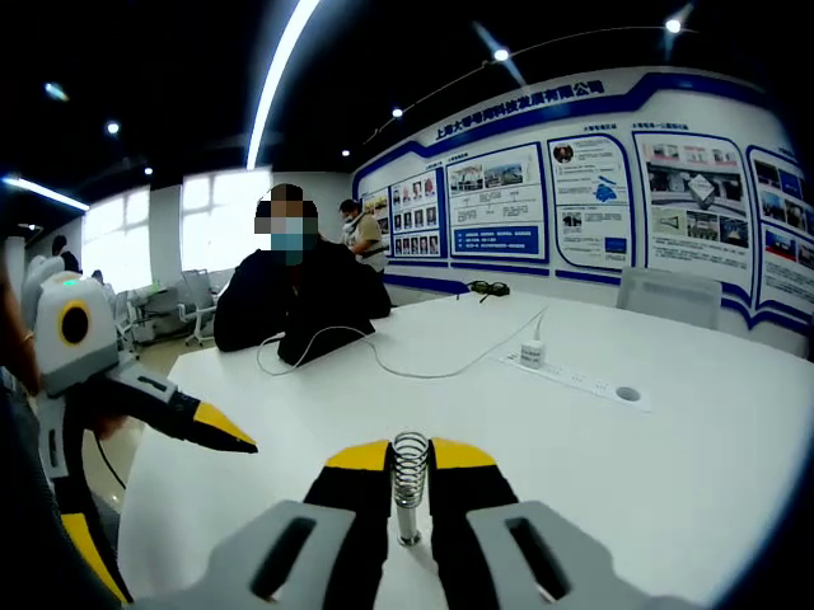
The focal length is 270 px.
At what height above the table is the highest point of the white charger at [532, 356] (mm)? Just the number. 42
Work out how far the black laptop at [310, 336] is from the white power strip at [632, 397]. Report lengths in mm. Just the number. 549
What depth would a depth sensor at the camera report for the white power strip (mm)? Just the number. 264
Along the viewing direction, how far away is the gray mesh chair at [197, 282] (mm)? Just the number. 1817
